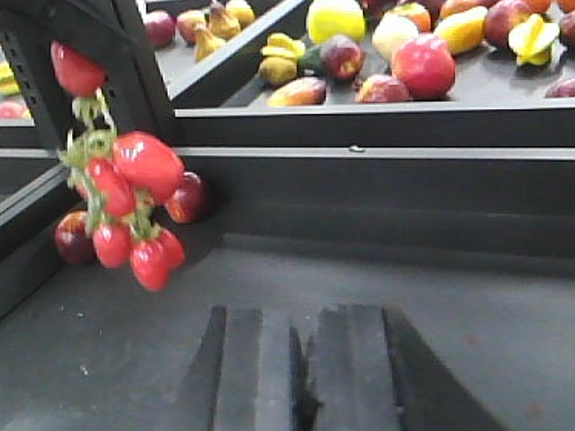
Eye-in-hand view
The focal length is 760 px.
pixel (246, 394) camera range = 96 mm
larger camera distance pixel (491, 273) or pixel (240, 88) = Pixel (240, 88)
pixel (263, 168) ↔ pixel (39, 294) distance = 305 mm
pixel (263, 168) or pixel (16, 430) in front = Pixel (16, 430)
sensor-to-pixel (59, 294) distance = 902 mm
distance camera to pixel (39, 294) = 912 mm
